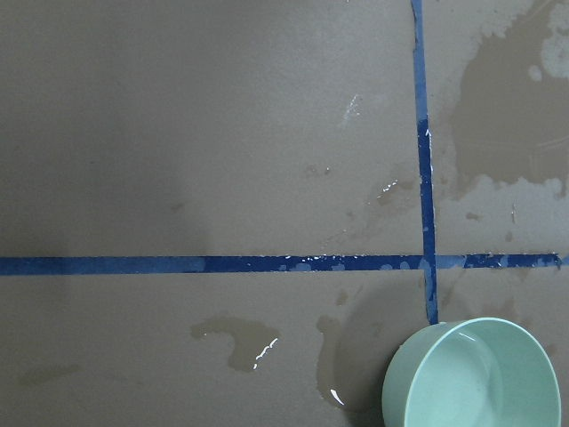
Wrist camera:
Prompt: Camera-to-surface at x=354, y=248 range (millimetres)? A rough figure will do. Tell me briefly.
Response: Roughly 280 mm.

Prompt: Camera-to-bowl at x=471, y=374 range (millimetres)? A rough figure will do. Tell me briefly.
Response: Roughly 290 mm.

Prompt: Camera-to-surface at x=476, y=311 range (millimetres)? A rough figure will do. Tell me briefly.
Response: Roughly 306 mm.

Prompt: Camera-to-surface at x=460, y=38 range (millimetres)? A rough figure will do. Tell me briefly.
Response: Roughly 324 mm.

Prompt: Camera-to-surface at x=3, y=105 range (millimetres)? A rough figure will do. Tell me briefly.
Response: Roughly 223 mm.

Prompt: Camera-to-surface at x=533, y=68 range (millimetres)? A rough figure will do. Tell me briefly.
Response: Roughly 345 mm.

